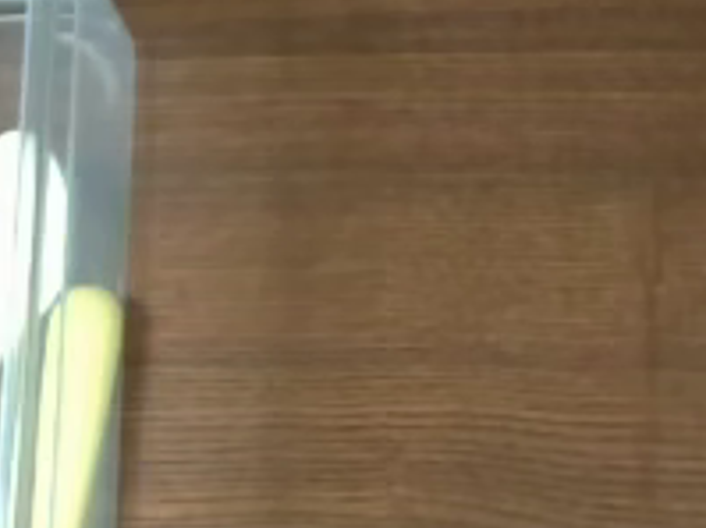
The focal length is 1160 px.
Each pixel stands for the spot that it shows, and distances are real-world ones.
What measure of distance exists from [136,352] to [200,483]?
45 millimetres

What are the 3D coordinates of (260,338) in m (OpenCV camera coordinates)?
(-0.028, 0.023, 0.349)

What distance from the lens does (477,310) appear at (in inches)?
13.54

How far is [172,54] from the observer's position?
1.232 feet

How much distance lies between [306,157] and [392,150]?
27mm

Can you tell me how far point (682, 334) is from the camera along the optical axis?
1.102 feet

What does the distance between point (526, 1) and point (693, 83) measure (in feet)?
0.191

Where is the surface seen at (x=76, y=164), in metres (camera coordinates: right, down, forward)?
(-0.079, -0.028, 0.332)

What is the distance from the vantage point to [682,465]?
32.6 cm

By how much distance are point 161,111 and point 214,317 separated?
7.0 cm

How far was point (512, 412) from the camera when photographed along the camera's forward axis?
0.335 meters

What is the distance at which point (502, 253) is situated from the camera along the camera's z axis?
34.7 centimetres

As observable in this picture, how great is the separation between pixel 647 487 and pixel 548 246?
3.02 inches

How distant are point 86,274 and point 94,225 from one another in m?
0.015

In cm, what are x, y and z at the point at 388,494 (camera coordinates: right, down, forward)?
(1.1, 6.7, 33.3)

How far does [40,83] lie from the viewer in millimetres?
280

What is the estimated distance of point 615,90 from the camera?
357 millimetres

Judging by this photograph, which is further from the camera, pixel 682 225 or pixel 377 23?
pixel 377 23

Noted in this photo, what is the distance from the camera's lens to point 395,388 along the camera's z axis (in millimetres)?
341
